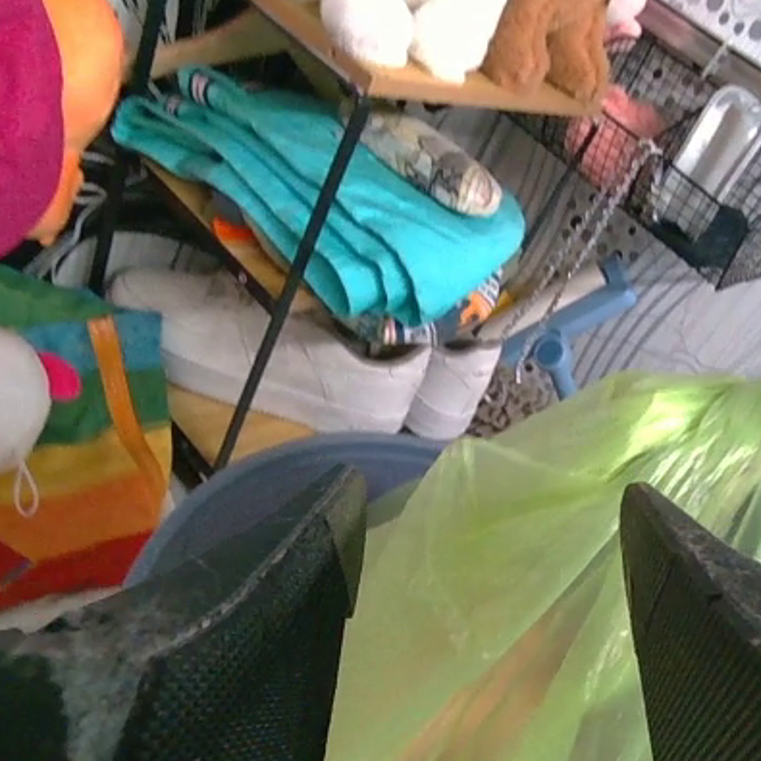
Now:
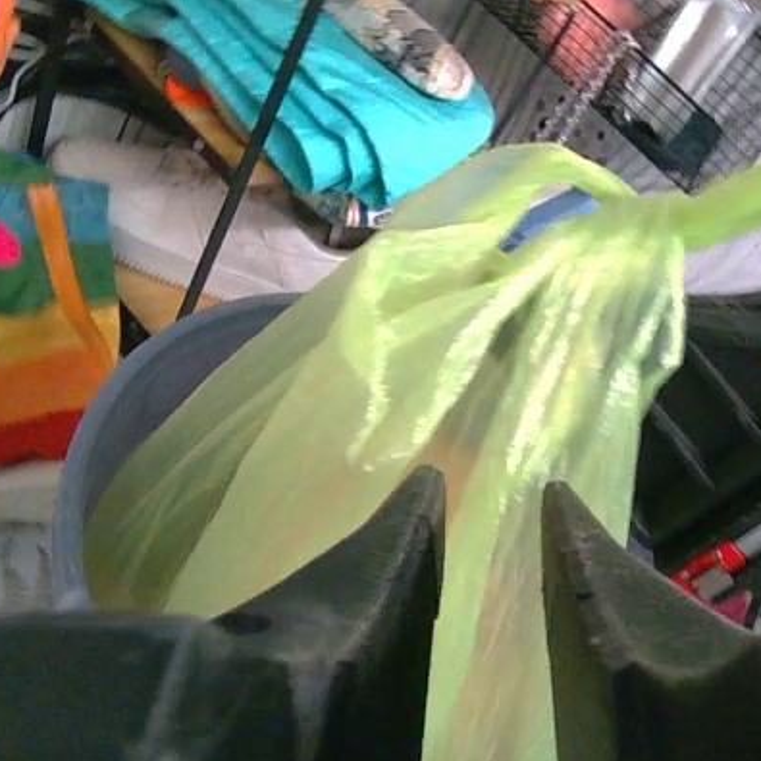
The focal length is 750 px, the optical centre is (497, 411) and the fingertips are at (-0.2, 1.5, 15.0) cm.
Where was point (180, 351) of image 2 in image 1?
[237, 490]
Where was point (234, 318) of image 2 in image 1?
[290, 458]
